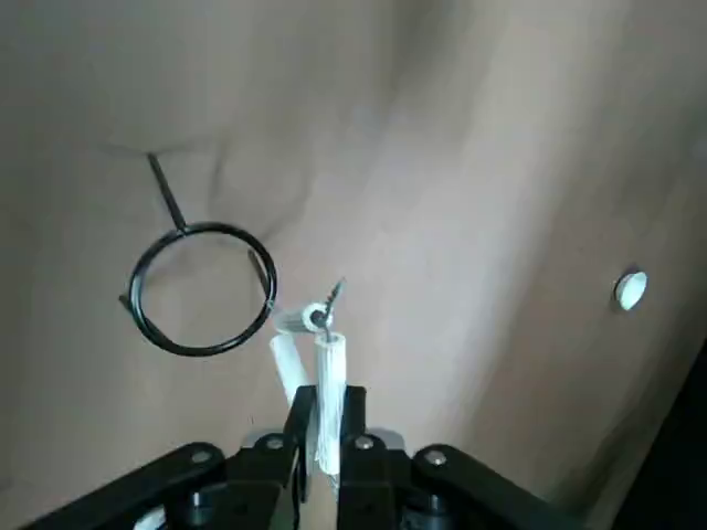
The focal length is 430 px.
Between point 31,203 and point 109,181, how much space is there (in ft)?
0.167

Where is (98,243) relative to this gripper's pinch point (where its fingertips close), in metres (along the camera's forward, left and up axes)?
(0.165, 0.185, 0.072)

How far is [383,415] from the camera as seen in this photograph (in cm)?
55.0

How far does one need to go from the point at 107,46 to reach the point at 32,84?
0.172 ft

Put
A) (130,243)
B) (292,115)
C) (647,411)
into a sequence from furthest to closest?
1. (647,411)
2. (292,115)
3. (130,243)

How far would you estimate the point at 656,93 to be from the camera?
2.011ft

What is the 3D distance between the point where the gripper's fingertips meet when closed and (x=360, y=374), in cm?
35.6

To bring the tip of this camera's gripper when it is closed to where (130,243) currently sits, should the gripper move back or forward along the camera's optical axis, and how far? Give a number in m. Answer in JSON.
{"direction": "forward", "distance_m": 0.176}

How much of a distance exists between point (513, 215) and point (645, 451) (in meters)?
0.982

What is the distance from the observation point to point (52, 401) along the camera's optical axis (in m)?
0.341

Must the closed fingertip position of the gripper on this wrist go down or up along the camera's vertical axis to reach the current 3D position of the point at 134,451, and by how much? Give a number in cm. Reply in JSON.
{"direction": "down", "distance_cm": 11.6}

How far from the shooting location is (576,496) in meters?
0.986

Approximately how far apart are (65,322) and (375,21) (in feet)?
1.163

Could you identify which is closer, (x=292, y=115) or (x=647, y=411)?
(x=292, y=115)

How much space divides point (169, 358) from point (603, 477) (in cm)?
109.9

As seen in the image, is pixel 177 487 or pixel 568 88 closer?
pixel 177 487

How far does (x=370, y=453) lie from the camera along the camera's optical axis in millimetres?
105

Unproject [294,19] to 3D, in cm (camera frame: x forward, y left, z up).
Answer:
(33.6, 4.8, 19.9)

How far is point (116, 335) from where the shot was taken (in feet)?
1.149

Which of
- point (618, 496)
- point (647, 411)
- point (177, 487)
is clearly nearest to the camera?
point (177, 487)

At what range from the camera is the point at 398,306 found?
498 mm

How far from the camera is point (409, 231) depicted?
46.8 cm

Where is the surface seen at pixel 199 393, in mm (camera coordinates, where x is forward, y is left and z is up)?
(406, 148, -117)

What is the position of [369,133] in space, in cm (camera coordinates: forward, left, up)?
(40.4, -1.3, 13.0)

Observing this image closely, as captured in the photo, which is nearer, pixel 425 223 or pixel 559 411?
pixel 425 223

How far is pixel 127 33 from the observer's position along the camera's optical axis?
0.287m
